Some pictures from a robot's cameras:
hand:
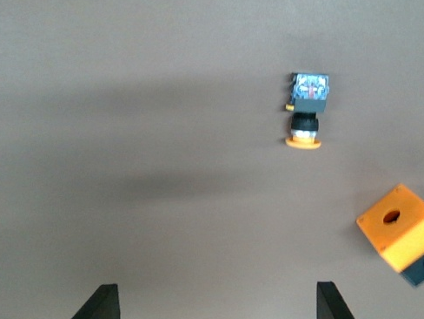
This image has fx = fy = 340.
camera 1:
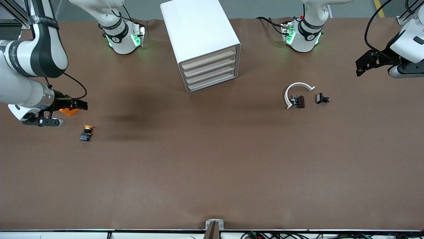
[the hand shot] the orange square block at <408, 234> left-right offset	183 millimetres to the right
